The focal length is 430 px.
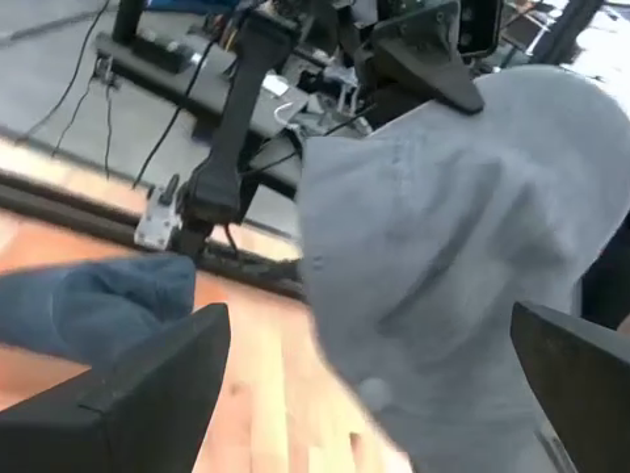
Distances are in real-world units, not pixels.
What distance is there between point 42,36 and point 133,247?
12.822 feet

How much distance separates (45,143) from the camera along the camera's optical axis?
234.6cm

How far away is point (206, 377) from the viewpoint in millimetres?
92

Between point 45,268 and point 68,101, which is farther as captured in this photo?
point 68,101

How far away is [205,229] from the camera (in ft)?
2.284

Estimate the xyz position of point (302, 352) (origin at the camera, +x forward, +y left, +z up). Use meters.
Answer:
(0.664, 0.019, -0.182)

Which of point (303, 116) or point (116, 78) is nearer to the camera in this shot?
point (116, 78)

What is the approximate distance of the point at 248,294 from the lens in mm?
719

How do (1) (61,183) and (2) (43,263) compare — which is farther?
(1) (61,183)

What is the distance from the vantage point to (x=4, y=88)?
2.609 m

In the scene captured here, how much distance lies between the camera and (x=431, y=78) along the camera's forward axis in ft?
0.806

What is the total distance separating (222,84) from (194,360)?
1.134m

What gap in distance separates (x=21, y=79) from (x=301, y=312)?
119.07 inches

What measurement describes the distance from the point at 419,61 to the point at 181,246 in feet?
1.743

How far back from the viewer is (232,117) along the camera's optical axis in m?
0.643

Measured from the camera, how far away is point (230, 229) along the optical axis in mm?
839

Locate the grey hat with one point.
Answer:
[467,237]

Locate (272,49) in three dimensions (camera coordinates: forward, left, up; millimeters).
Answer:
(623, 62, 273)
